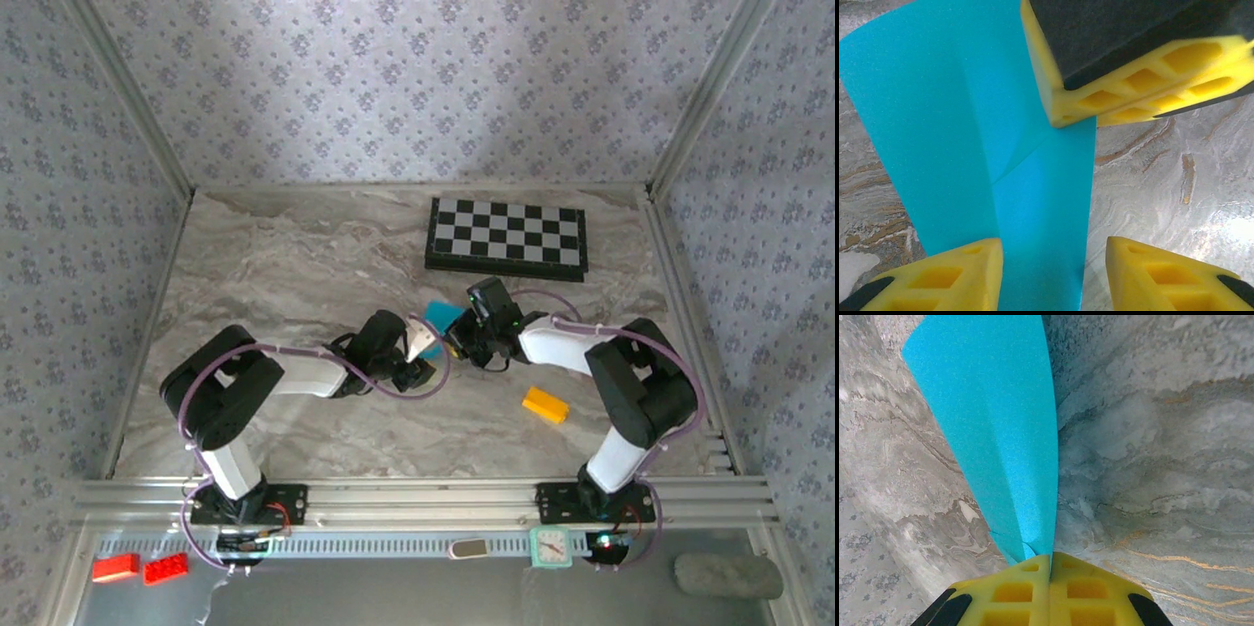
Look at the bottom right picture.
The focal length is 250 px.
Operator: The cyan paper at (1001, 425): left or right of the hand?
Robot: Left
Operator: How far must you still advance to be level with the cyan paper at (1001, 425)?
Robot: 3.5 centimetres
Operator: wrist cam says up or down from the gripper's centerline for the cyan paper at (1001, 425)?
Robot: Up
